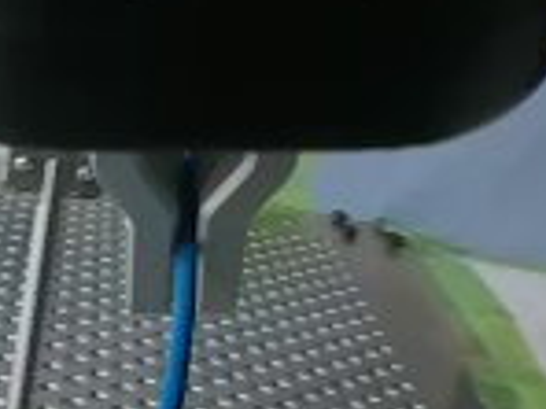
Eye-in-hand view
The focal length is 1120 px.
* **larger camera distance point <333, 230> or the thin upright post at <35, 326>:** Point <333, 230>.
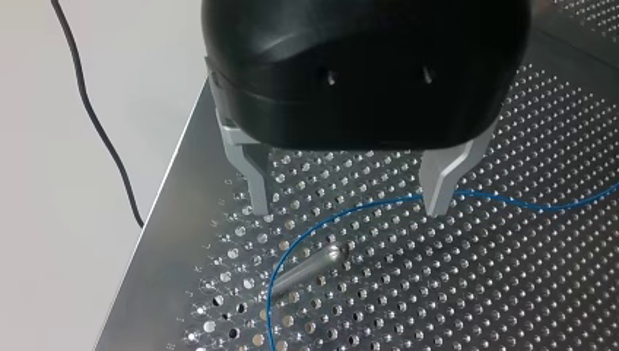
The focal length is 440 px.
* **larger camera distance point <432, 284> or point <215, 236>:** Point <432, 284>.
